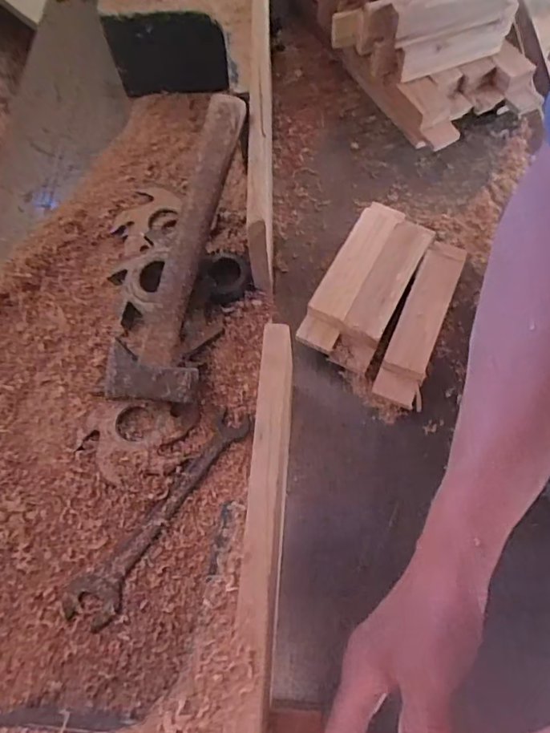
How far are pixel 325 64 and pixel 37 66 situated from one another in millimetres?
398

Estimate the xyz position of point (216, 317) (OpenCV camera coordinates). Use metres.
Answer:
(-0.059, -0.050, 0.525)

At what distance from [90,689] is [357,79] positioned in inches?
28.72

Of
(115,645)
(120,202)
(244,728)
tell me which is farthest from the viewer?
(120,202)

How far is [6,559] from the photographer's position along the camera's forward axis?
0.449 m

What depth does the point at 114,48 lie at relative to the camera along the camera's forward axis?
0.617 metres

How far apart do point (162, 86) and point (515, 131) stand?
44.4 centimetres

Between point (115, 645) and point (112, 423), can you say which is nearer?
point (115, 645)

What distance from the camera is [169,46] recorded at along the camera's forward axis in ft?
1.988

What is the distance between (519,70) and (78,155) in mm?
537

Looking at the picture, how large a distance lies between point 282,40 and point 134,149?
0.830 feet

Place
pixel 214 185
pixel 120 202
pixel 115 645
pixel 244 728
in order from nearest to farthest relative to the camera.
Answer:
pixel 244 728 → pixel 115 645 → pixel 214 185 → pixel 120 202

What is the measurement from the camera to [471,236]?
1.881 feet

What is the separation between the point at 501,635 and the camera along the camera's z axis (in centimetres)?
42.1

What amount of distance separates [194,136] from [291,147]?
0.407 feet

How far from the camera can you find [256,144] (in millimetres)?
485

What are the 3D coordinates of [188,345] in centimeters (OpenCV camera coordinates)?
(-8.7, -2.1, 52.0)

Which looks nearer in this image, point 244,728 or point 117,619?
point 244,728

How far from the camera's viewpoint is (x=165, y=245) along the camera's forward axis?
20.76 inches

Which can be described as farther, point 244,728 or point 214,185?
point 214,185

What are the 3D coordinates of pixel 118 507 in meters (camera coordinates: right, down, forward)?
(-0.141, 0.126, 0.462)

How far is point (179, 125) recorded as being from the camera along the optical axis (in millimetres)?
655

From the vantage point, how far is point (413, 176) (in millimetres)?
611
